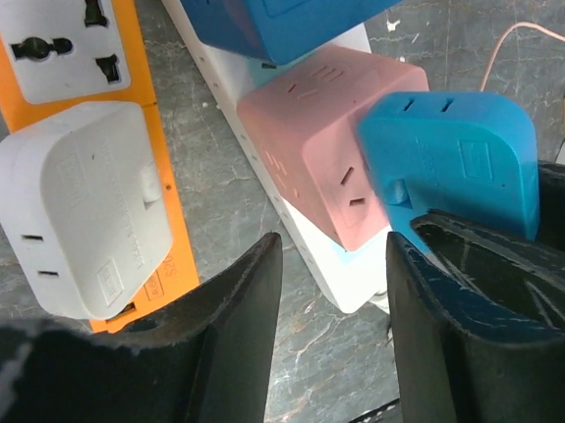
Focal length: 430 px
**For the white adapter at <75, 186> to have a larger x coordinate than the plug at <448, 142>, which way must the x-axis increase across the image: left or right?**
Left

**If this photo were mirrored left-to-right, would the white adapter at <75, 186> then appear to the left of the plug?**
No

